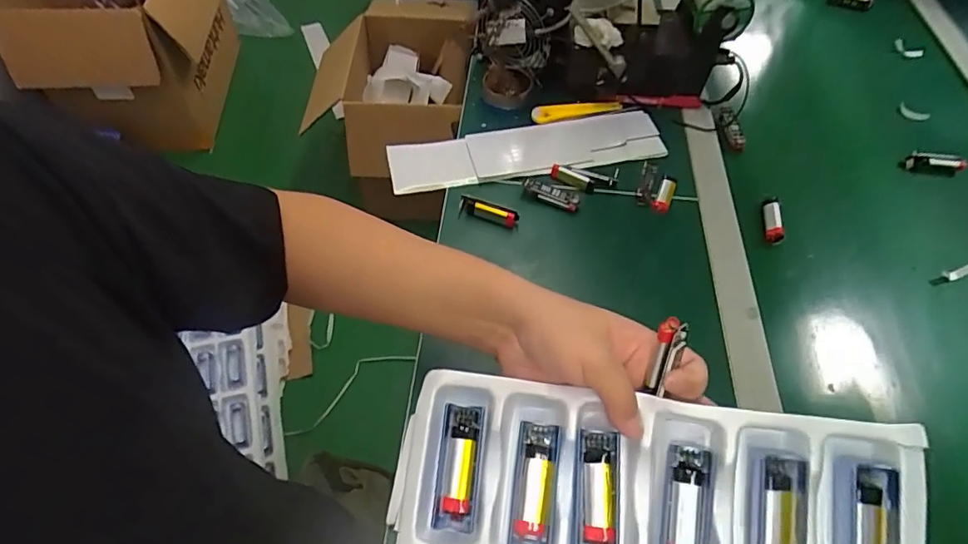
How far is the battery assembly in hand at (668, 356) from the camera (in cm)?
33.4
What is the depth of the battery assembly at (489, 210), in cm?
57.9
